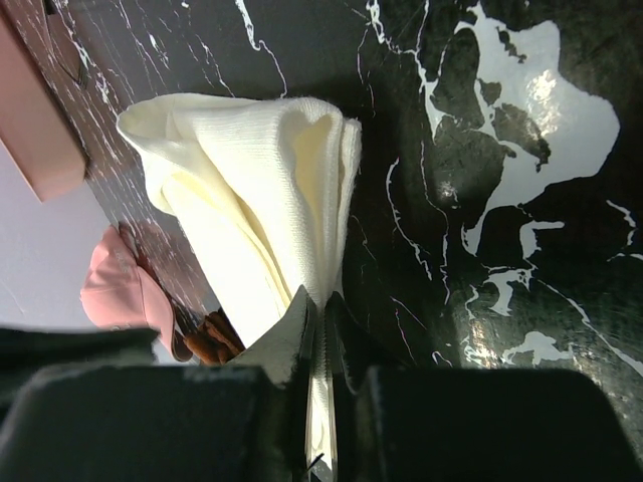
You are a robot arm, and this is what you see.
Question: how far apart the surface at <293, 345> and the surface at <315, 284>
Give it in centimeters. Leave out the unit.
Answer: 4.8

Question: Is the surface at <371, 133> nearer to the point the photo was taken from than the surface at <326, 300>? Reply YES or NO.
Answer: YES

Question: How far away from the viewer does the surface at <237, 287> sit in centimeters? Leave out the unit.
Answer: 22.5

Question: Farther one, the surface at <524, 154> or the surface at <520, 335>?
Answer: surface at <520, 335>

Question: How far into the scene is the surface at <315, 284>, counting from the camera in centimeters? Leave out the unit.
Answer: 13.6

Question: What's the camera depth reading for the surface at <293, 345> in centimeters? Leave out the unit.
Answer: 8.9

